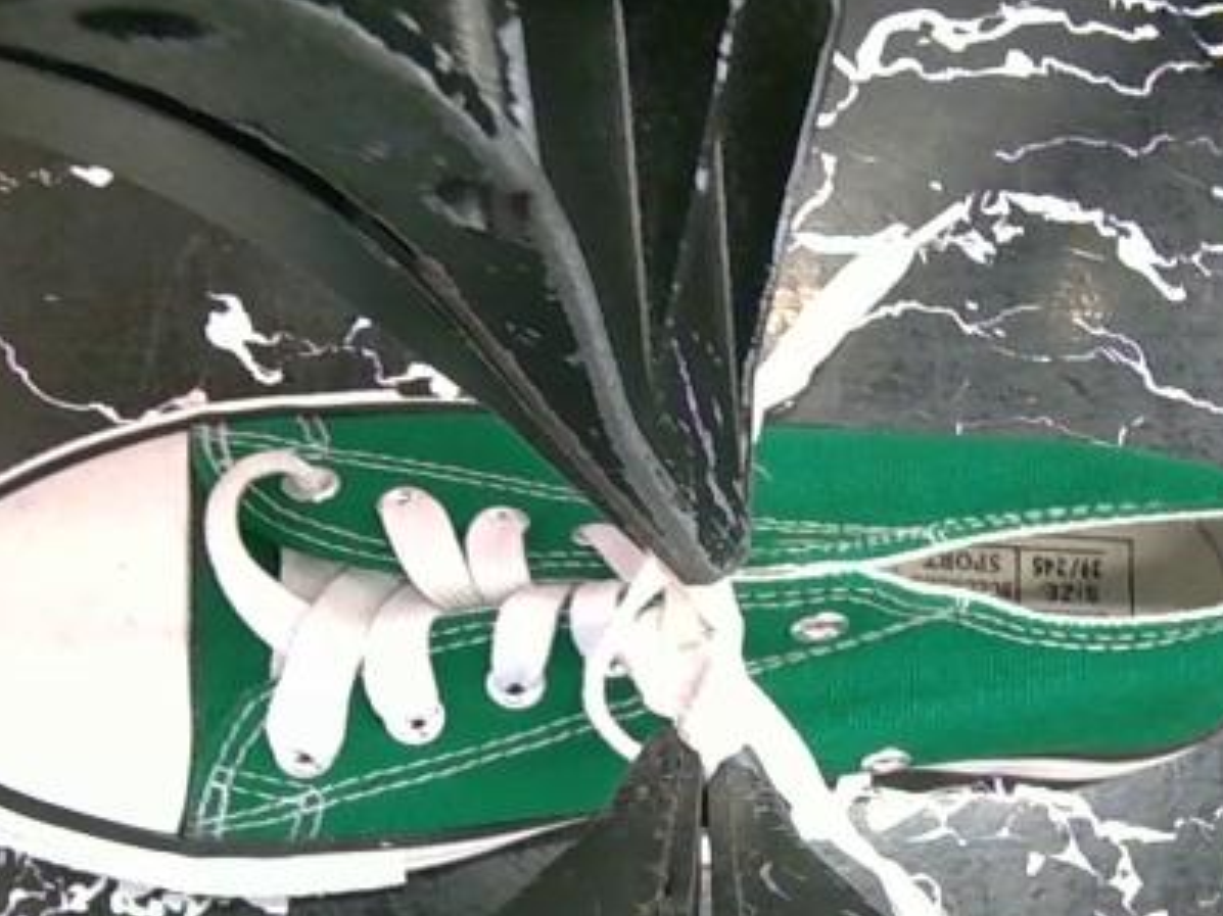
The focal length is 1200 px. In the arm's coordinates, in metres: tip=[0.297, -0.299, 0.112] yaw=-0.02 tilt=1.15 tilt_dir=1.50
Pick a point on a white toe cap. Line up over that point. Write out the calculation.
White toe cap: at (35, 635)
Spot straight below the gripper: (662, 843)
Error right in the picture ≈ -0.107 m
Error up in the picture ≈ 0.026 m
Picture right, in the arm's axes = (cos(yaw), sin(yaw)) = (cos(-0.02), sin(-0.02)) = (1.000, -0.020)
Picture up, in the arm's axes = (-sin(yaw), cos(yaw)) = (0.020, 1.000)
Move = error right * picture right + error up * picture up = -0.107 * (1.000, -0.020) + 0.026 * (0.020, 1.000) = (-0.106, 0.028) m
Goal = tip + move = (0.297, -0.299) + (-0.106, 0.028) = (0.191, -0.271) m
Distance to move = sqrt((-0.106)^2 + 0.028^2) = 0.110 m
Lined up to begin with (within 0.02 m)? 0.110 >= 0.02, so no
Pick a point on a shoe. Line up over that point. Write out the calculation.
Shoe: at (246, 651)
Spot straight below the gripper: (662, 843)
Error right in the picture ≈ -0.073 m
Error up in the picture ≈ 0.025 m
Picture right, in the arm's axes = (cos(yaw), sin(yaw)) = (cos(-0.02), sin(-0.02)) = (1.000, -0.020)
Picture up, in the arm's axes = (-sin(yaw), cos(yaw)) = (0.020, 1.000)
Move = error right * picture right + error up * picture up = -0.073 * (1.000, -0.020) + 0.025 * (0.020, 1.000) = (-0.072, 0.026) m
Goal = tip + move = (0.297, -0.299) + (-0.072, 0.026) = (0.225, -0.273) m
Distance to move = sqrt((-0.072)^2 + 0.026^2) = 0.077 m
Lined up to begin with (within 0.02 m)? 0.077 >= 0.02, so no
